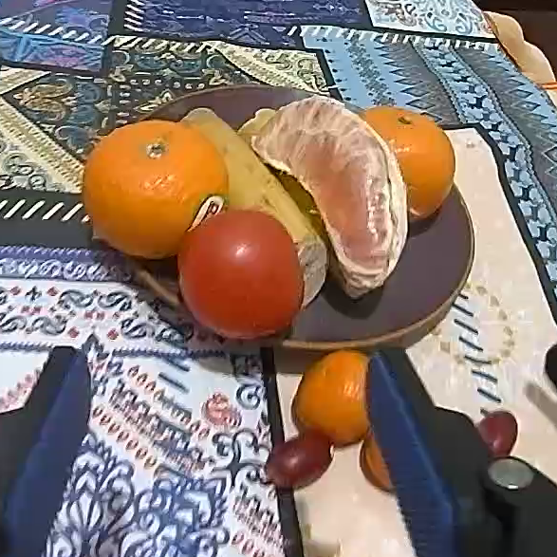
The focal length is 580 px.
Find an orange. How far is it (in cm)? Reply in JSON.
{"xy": [153, 177], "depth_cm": 23.1}
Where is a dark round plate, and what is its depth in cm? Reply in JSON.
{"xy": [432, 268], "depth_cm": 28.5}
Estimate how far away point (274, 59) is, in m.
0.436
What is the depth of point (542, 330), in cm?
27.9
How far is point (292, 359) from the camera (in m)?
0.257
